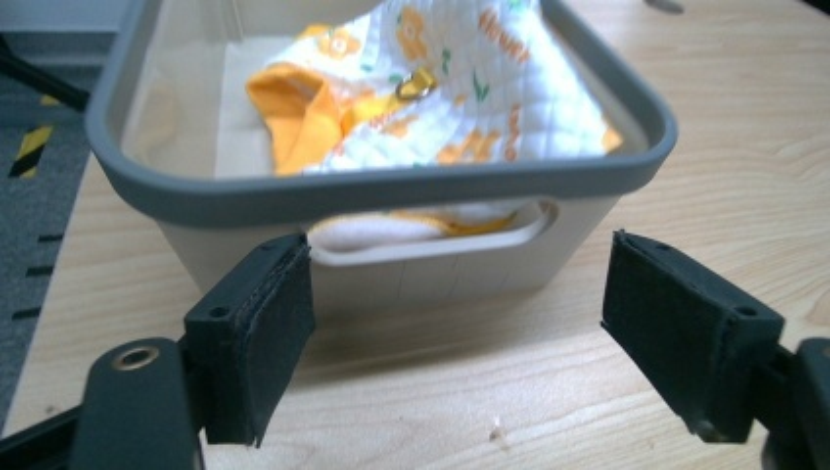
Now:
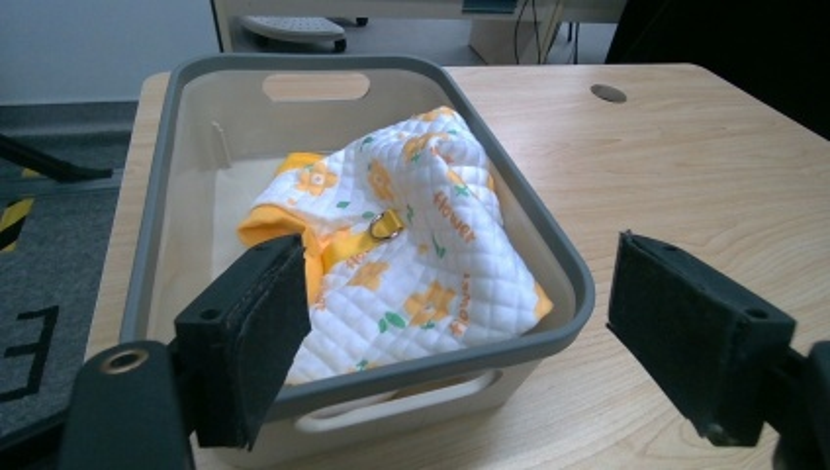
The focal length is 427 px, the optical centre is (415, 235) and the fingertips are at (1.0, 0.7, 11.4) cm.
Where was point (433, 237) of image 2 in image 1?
[474, 77]
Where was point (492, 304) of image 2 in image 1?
[549, 132]
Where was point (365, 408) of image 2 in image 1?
[389, 246]
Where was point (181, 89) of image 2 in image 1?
out of view
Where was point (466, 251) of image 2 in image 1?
[518, 75]
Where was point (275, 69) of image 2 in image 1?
out of view
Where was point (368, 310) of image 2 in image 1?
[394, 158]
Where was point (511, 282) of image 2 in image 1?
[574, 106]
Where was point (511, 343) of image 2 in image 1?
[576, 163]
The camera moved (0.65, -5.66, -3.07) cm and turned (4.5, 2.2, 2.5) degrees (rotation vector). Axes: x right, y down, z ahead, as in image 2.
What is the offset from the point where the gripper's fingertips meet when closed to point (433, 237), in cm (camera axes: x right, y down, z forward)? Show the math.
Match in image 1: (474, 77)
Lens distortion: small
Without the rotation = (474, 77) rotated by (-4.5, -2.2, -2.5) degrees = (450, 113)
Disparity in y = 113 - 237 = -124 px
Pixels from centre = 113 - 235 = -122 px
Depth = (focal length · move down - pixels from centre · move ahead) / disparity = (427 · (-5.66) - (-122) · (-3.07)) / (-124) = (-2416.82 - 374.54) / (-124) = -2791.36 / (-124) = 22.5 cm
Right of the camera = (x - centre x) · depth / focal length = (433 - 415) · 22.5 / 427 = 0.9 cm
Down from the camera = (y - centre y) · depth / focal length = (237 - 235) · 22.5 / 427 = 0.1 cm
Offset = (right, down, depth) - fingertips = (0.9, 0.1, 22.5) - (1.0, 0.7, 11.4) = (-0.1, -0.6, 11.1) cm
Would the fingertips close on that exact spot? no
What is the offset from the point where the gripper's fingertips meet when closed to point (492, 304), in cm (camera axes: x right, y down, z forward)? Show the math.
Match in image 1: (549, 132)
Lens distortion: small
Without the rotation = (549, 132) rotated by (-4.5, -2.2, -2.5) degrees = (525, 163)
Disparity in y = 163 - 304 = -141 px
Pixels from centre = 163 - 235 = -72 px
Depth = (focal length · move down - pixels from centre · move ahead) / disparity = (427 · (-5.66) - (-72) · (-3.07)) / (-141) = (-2416.82 - 221.04) / (-141) = -2637.86 / (-141) = 18.7 cm
Right of the camera = (x - centre x) · depth / focal length = (492 - 415) · 18.7 / 427 = 3.4 cm
Down from the camera = (y - centre y) · depth / focal length = (304 - 235) · 18.7 / 427 = 3.0 cm
Offset = (right, down, depth) - fingertips = (3.4, 3.0, 18.7) - (1.0, 0.7, 11.4) = (2.4, 2.3, 7.3) cm
Would the fingertips close on that exact spot? no
